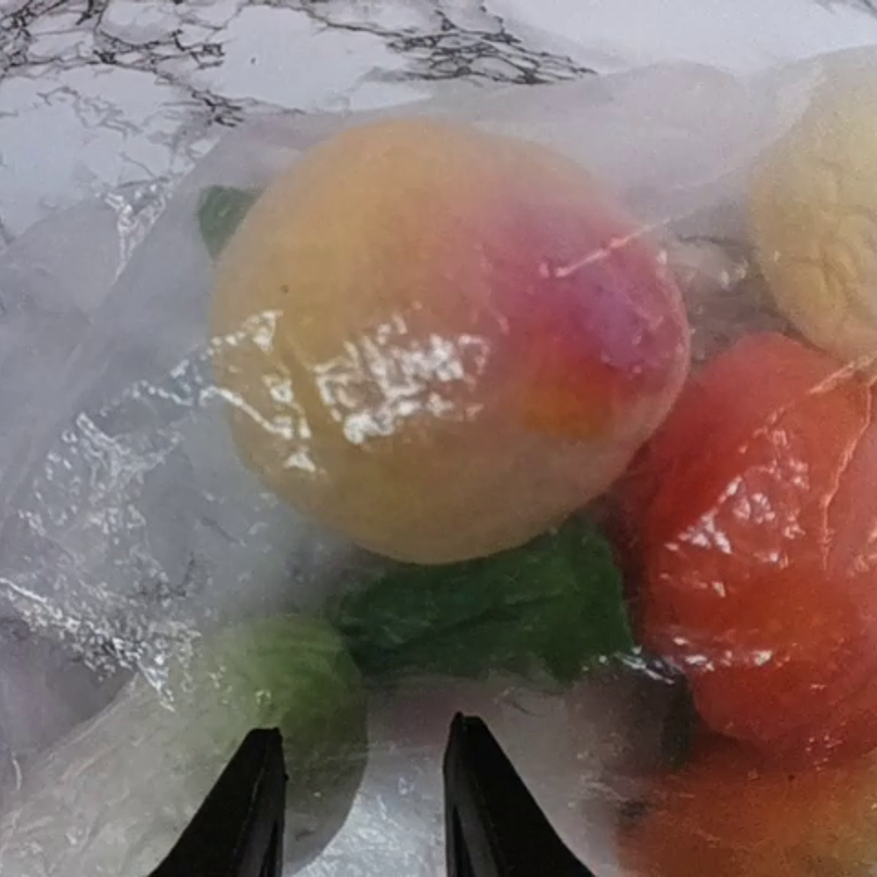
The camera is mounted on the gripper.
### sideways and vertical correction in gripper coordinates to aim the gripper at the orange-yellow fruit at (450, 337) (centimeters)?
To line the gripper up with the orange-yellow fruit at (450, 337) in its own frame, it should move 1.1 cm right and 6.2 cm up.

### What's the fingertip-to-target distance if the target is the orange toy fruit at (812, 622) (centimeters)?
Distance from the claw tips to the orange toy fruit at (812, 622) is estimated at 7.3 cm.

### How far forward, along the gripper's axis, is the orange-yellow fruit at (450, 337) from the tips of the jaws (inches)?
To be level with the orange-yellow fruit at (450, 337), the gripper must still advance 0.7 in.

